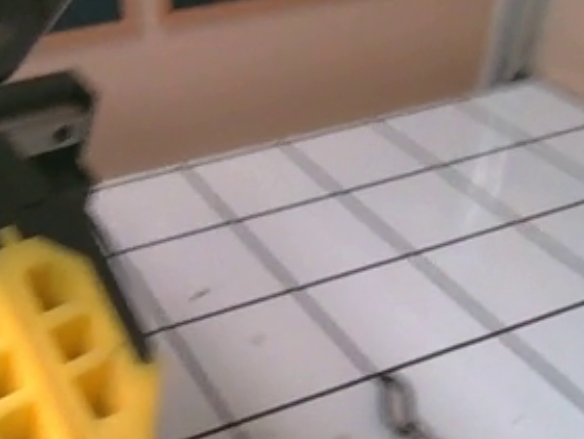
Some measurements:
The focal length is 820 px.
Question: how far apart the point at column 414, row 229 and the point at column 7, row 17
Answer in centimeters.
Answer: 56.2

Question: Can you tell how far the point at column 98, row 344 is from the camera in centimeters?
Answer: 16.1

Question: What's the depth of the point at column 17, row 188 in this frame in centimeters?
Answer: 17.0

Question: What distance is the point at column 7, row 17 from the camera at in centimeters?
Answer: 13.1

